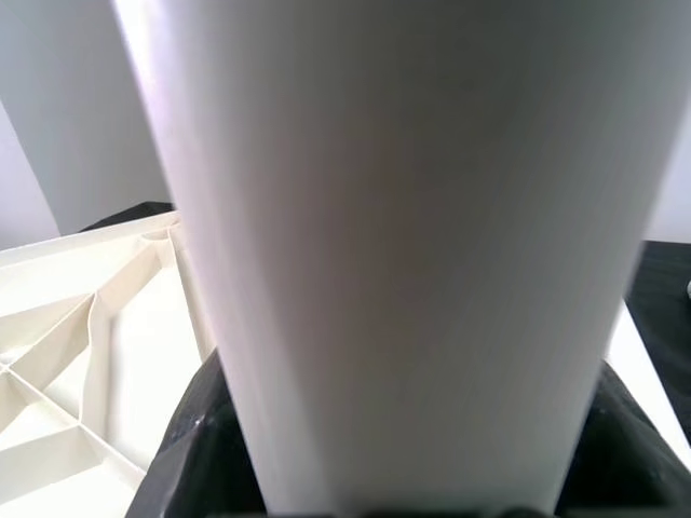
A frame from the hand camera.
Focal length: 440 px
Of the two, the spot at (14,149) and the white plastic tube leg seen at (401,236), which one is farther back? Answer: The spot at (14,149).
Estimate the distance between the camera and the spot at (275,135). Answer: ~4.1 centimetres.
camera to the spot at (565,223) distance pls Answer: ~4.5 centimetres.
